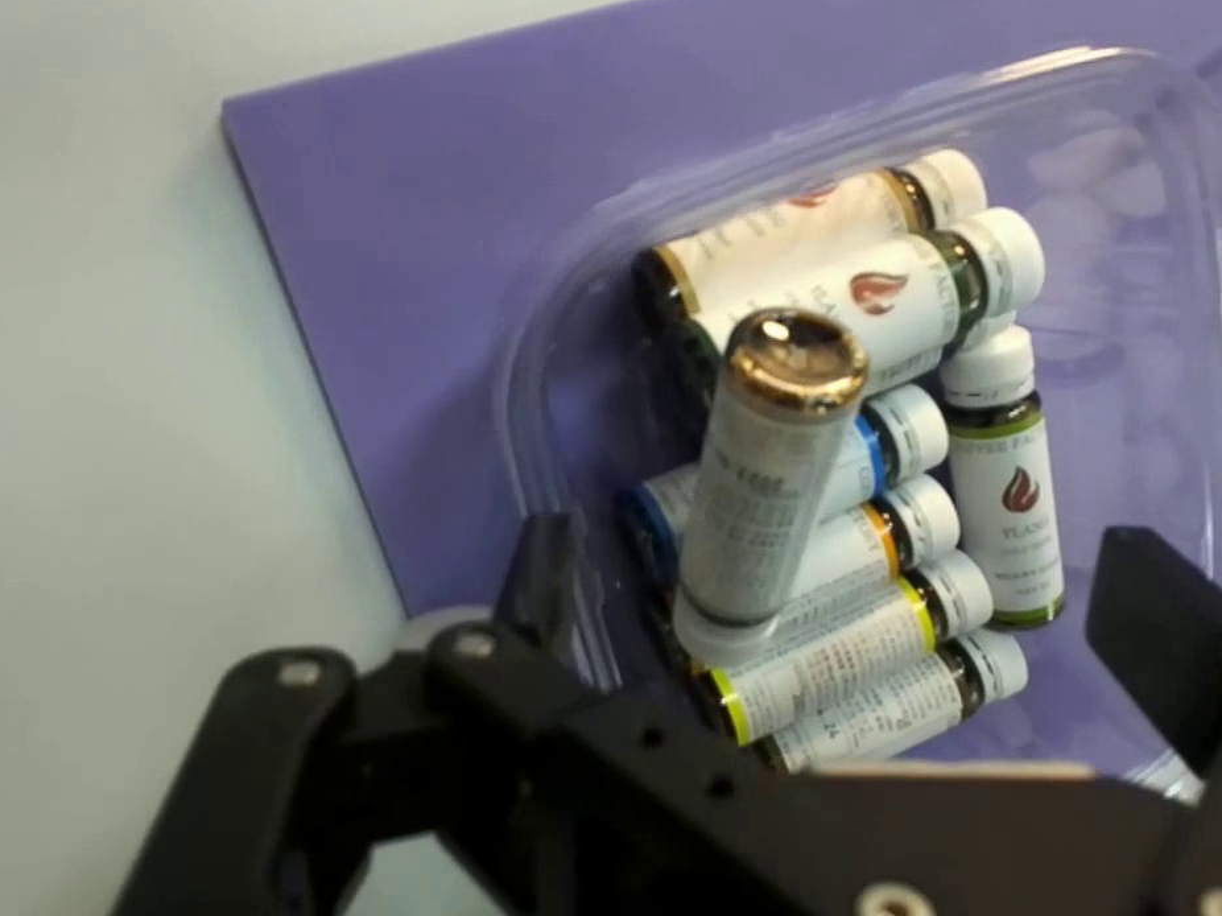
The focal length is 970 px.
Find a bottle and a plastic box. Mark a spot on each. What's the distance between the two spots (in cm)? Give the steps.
Bottle: pixel (995, 412), depth: about 23.4 cm
Plastic box: pixel (1206, 320), depth: about 27.2 cm
Difference in the image plane: about 7.7 cm
Depth difference = 27.2 - 23.4 = 3.8 cm
Distance = sqrt(difference in the image plane^2 + depth difference^2) = sqrt(7.7^2 + 3.8^2) = 8.6 cm
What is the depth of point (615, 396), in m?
0.219
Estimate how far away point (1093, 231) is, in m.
0.249
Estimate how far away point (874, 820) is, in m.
0.089
